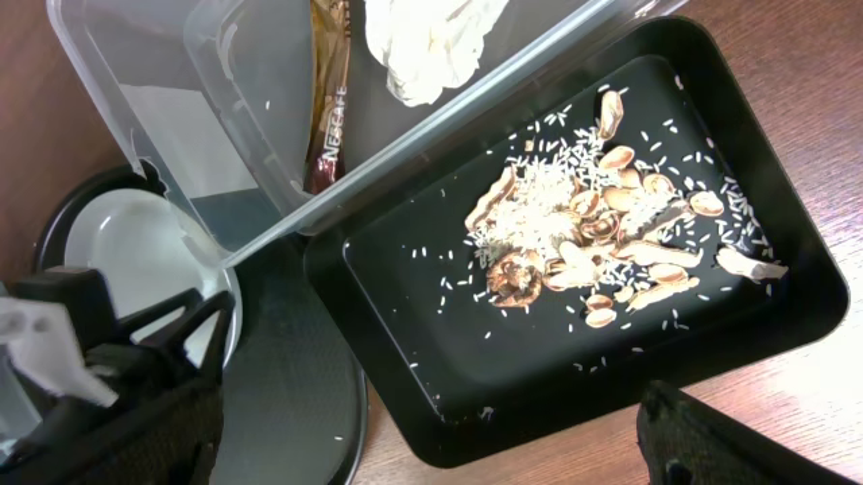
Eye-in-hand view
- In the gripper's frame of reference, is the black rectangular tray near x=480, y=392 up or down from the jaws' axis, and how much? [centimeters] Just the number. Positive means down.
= 16.8
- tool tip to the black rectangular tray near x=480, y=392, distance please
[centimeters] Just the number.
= 24.9
